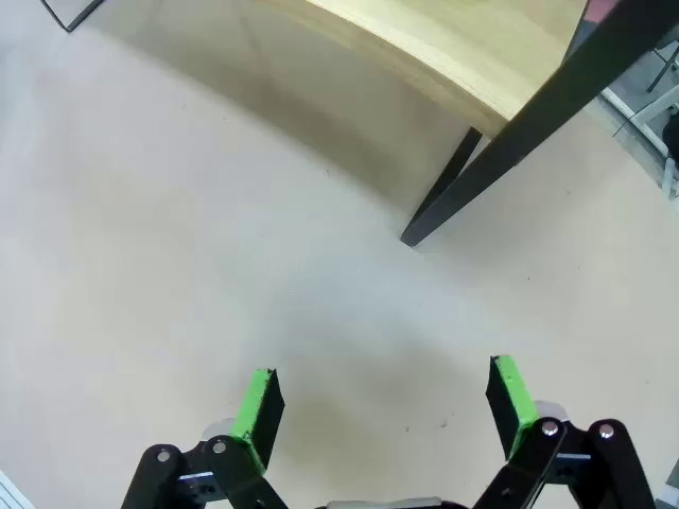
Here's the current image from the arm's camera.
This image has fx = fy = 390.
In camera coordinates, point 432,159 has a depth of 24.4 centimetres.
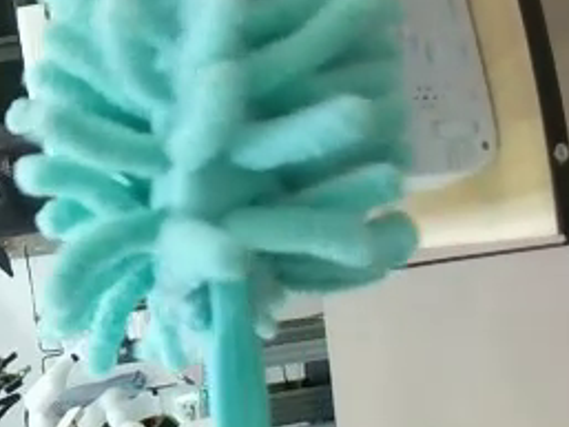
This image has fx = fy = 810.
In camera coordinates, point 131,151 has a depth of 13.6 centimetres.
